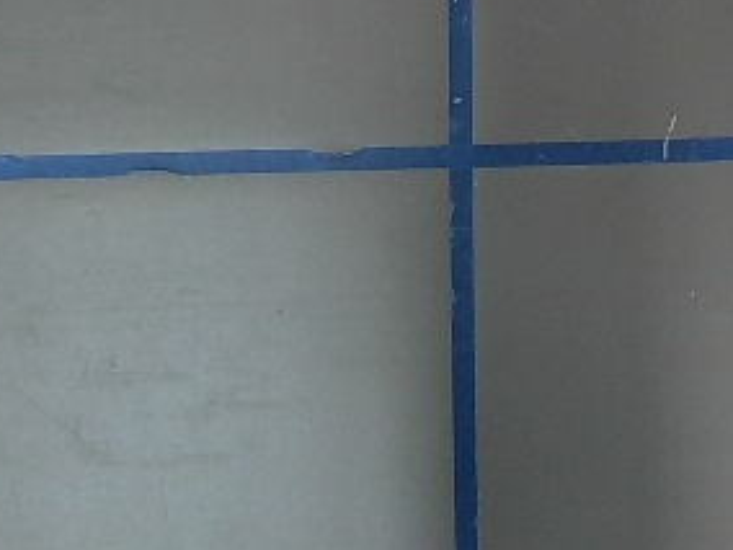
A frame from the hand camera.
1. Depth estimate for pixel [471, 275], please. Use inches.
20.2 inches.
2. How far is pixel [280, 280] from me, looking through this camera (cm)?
51.2 centimetres.
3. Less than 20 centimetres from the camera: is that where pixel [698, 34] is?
No.
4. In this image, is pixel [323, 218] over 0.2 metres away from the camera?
Yes.
